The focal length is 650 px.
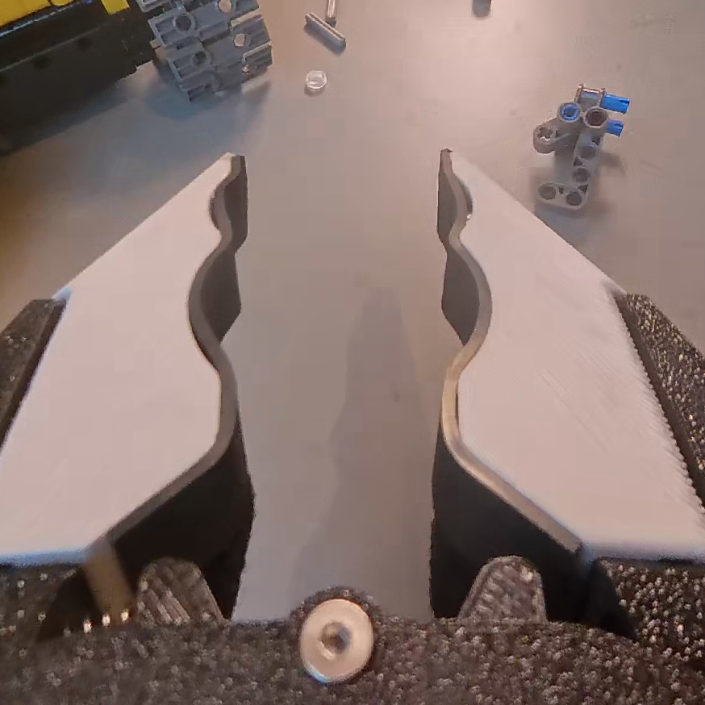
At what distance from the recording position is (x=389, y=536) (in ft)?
0.580

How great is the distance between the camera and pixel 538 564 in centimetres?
7.2

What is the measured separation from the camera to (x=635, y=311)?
0.303 feet

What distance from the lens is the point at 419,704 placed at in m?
0.055

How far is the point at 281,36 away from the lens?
0.826 feet

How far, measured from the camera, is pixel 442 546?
17.3 cm
